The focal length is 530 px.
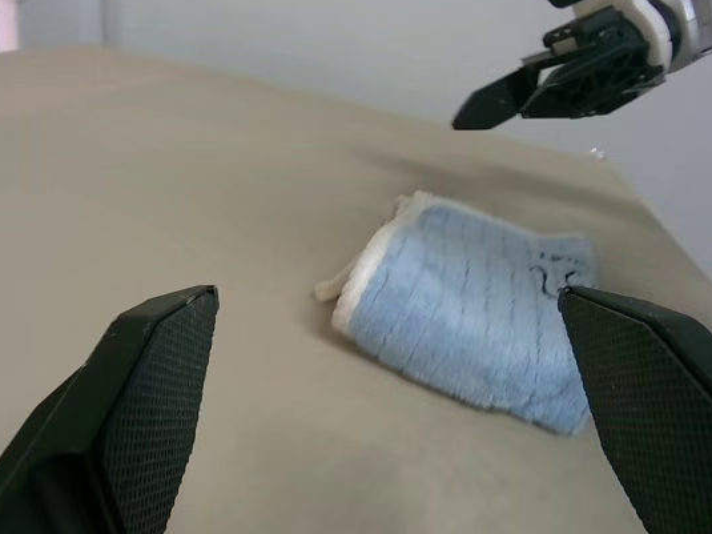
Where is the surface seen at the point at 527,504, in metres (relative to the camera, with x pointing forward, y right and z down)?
(0.169, 0.055, 0.076)

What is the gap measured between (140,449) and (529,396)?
164mm

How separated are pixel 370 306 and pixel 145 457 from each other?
15.1cm

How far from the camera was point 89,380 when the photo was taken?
0.06 meters

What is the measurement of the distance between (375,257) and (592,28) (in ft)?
0.70

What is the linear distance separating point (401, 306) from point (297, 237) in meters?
0.10

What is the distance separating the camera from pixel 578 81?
31.8 centimetres

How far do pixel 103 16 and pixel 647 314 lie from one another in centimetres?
91.7

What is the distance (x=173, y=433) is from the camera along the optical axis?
0.08 metres

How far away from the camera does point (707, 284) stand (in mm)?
365

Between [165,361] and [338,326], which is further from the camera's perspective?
[338,326]

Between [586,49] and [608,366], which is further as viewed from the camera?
[586,49]

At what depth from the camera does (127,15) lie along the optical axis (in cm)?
77.8

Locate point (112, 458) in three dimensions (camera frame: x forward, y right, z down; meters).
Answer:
(0.060, -0.028, 0.022)

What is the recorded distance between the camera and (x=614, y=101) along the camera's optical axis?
1.087 ft

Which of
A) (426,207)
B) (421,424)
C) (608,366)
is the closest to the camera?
(608,366)

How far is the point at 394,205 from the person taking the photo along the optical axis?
37.5cm

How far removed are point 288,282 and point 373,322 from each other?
59mm

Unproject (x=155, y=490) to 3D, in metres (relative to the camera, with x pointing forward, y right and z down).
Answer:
(0.070, -0.027, 0.031)

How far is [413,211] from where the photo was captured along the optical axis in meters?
0.29

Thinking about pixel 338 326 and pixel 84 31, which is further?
pixel 84 31

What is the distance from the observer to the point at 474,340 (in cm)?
21.2

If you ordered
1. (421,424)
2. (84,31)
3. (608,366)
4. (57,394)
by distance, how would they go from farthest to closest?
(84,31), (421,424), (608,366), (57,394)
